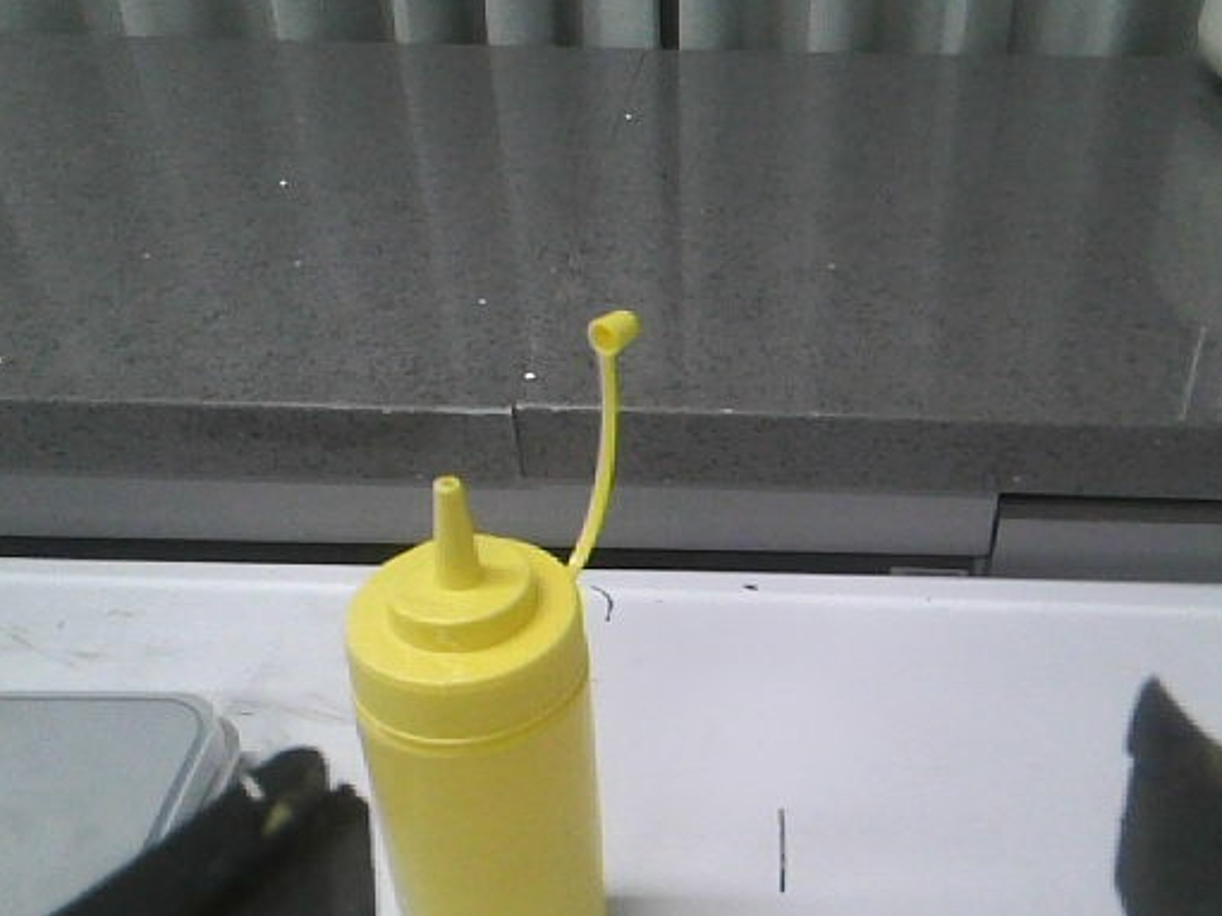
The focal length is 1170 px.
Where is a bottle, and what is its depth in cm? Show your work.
Position in the image: (467, 642)
Edge pixels: (352, 677), (586, 687)
Size in pixels = sqrt((586 - 352)^2 + (687 - 677)^2) = 234 px
Physical size ≈ 5.9 cm
Distance = focal length * physical size / size in pixels = 1170 * 5.9 / 234 = 29.5 cm
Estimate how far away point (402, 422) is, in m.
0.531
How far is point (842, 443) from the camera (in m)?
0.526
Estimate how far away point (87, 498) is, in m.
0.571
